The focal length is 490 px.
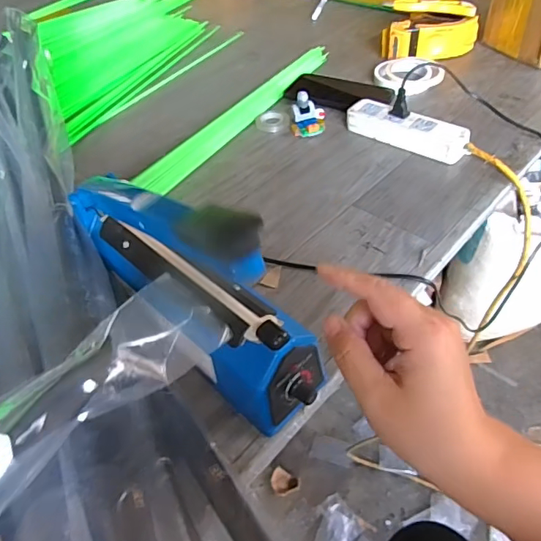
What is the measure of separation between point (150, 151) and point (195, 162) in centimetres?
7.9

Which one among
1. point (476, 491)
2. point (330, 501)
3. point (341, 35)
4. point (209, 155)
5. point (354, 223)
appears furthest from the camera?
point (330, 501)

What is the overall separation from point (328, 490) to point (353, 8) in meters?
1.035

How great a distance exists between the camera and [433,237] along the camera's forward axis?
53.2cm

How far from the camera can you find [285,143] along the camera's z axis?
68.6 centimetres

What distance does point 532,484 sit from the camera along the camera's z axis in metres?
0.244

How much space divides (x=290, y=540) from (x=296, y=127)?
0.836 m

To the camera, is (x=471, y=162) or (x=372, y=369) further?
(x=471, y=162)

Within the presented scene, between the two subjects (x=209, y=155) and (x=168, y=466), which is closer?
(x=168, y=466)

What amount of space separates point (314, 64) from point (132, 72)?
323mm

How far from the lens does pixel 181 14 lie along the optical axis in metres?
1.054

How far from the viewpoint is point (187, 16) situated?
3.432ft

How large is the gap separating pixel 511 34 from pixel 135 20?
736 mm

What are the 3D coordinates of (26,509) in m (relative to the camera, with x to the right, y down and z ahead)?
(-0.139, 0.137, 0.298)

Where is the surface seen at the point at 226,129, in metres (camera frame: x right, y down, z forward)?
(-0.063, -0.204, 0.712)

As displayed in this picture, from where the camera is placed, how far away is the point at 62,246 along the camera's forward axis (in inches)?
18.68

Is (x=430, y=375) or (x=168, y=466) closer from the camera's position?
(x=430, y=375)

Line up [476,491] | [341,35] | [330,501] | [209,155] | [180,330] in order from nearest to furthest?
1. [476,491]
2. [180,330]
3. [209,155]
4. [341,35]
5. [330,501]

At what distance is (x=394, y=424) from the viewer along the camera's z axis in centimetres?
25.2

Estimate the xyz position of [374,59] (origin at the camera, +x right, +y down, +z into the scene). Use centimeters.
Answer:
(18.1, -36.6, 82.9)

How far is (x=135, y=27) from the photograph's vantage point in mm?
1007

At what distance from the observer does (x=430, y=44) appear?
788 millimetres

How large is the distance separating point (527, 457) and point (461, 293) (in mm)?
1042
